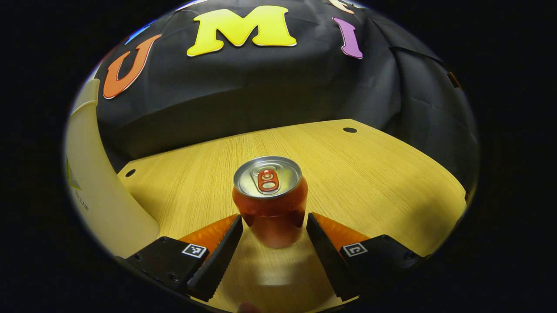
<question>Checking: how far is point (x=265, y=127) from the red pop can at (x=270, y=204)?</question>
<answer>roughly 429mm</answer>
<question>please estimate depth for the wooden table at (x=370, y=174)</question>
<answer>Estimated at 234mm.</answer>
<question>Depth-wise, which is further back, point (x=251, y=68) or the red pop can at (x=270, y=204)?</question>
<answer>Point (x=251, y=68) is further away.</answer>
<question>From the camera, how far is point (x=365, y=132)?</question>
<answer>418mm, roughly.</answer>
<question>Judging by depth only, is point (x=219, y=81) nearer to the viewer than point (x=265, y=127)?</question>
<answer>yes</answer>
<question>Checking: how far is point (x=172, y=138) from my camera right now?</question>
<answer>383mm or so.</answer>
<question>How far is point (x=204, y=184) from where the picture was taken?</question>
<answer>The depth is 261mm.</answer>
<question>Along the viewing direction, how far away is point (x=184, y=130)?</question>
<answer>About 384mm from the camera.</answer>
